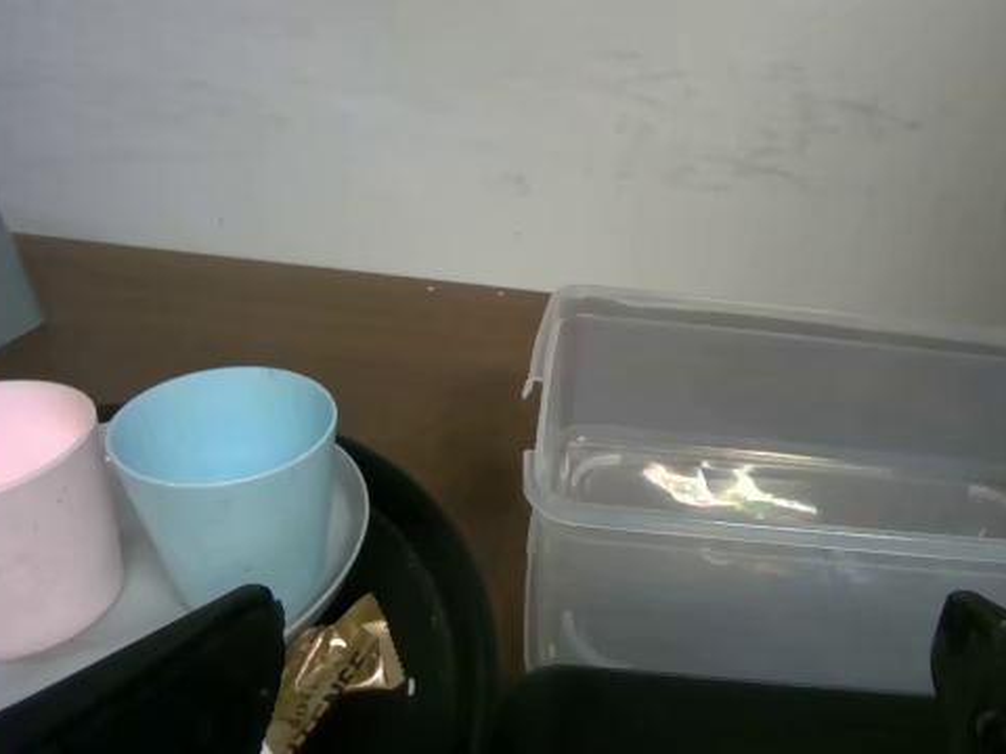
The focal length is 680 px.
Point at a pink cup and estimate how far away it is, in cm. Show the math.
Location: (30, 543)
Edges: (31, 382), (31, 652)
Size in pixels = 652 - 382 = 270 px
True size: about 10.2 cm
Distance = focal length * true size / size in pixels = 680 * 10.2 / 270 = 25.7 cm
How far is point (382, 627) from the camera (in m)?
0.269
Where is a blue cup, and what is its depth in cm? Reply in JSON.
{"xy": [221, 438], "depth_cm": 29.0}
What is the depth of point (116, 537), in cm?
27.7
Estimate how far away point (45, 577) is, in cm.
24.4
